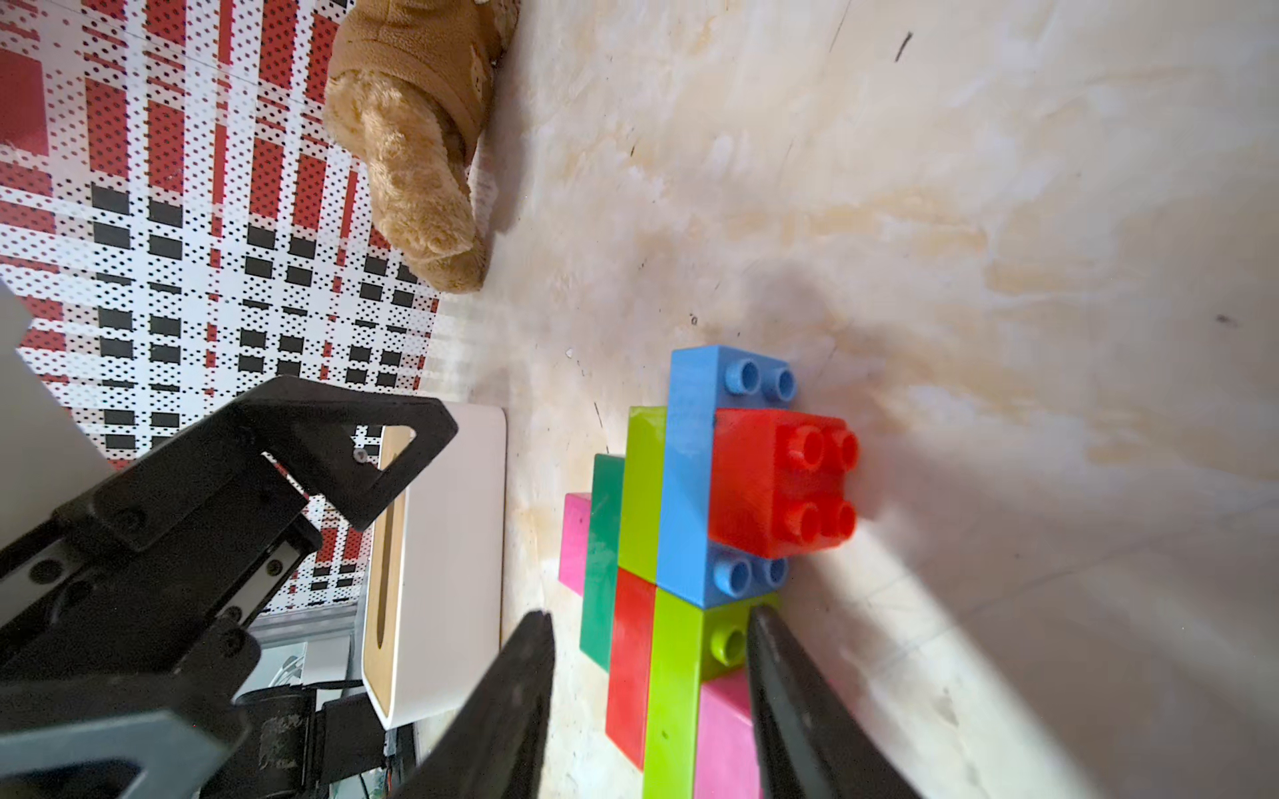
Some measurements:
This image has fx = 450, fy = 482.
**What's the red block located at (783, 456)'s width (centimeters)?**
3.4 cm

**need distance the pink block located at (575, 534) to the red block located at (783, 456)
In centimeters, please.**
9.2 cm

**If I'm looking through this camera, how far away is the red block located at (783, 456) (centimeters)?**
10.6 cm

